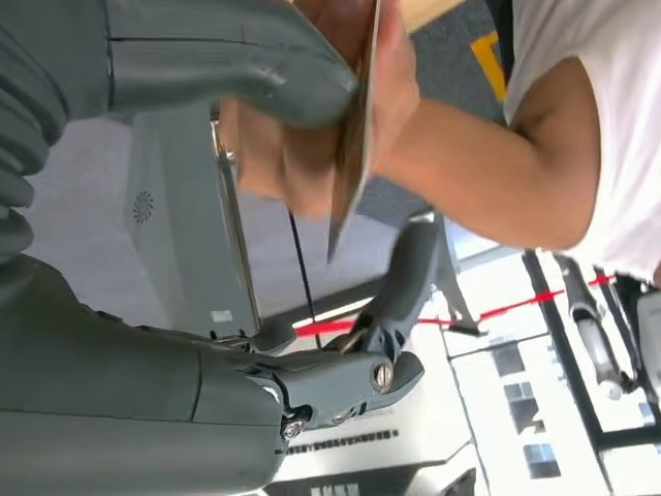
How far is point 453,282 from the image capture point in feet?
10.65

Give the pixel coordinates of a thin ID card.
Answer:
[353,144]

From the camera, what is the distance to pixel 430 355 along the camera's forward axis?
5.10 m

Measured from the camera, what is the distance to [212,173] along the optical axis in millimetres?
1320

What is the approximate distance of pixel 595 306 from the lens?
64.71 inches
